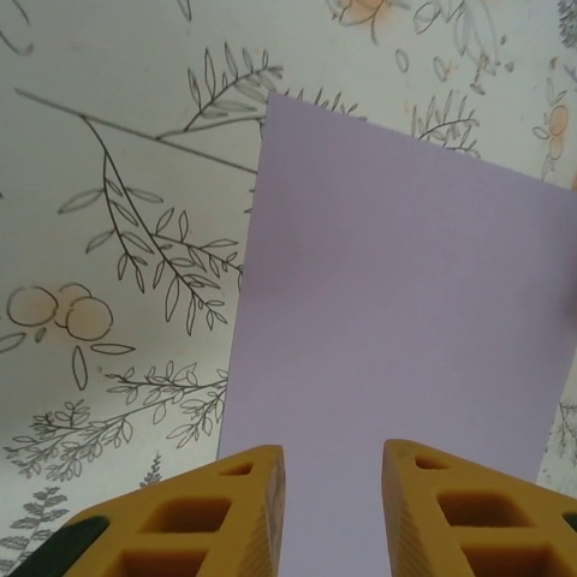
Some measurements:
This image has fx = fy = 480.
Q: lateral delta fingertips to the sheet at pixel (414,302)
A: right: 0.03 metres
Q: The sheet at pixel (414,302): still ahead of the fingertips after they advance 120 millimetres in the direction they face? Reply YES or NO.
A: NO
